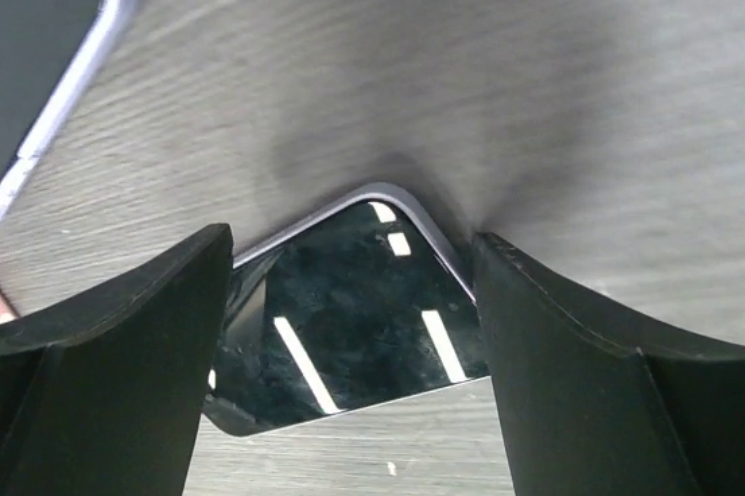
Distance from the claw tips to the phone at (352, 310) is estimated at 3.1 cm.
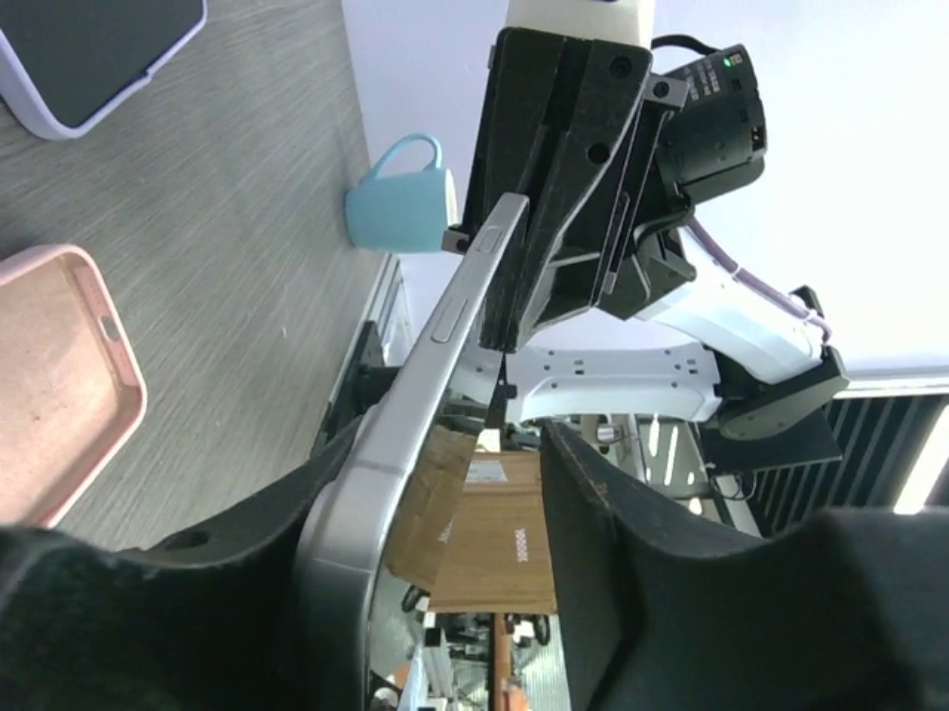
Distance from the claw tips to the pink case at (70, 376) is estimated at 15.4 cm.
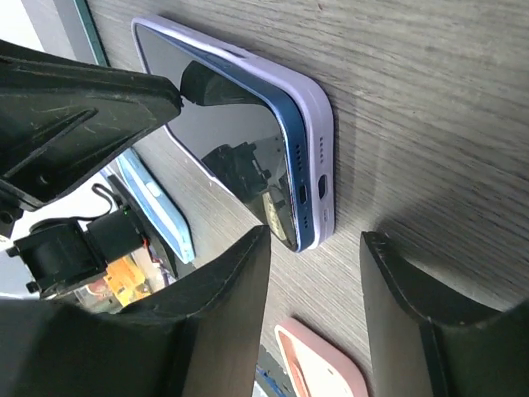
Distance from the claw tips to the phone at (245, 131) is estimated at 5.0 cm.
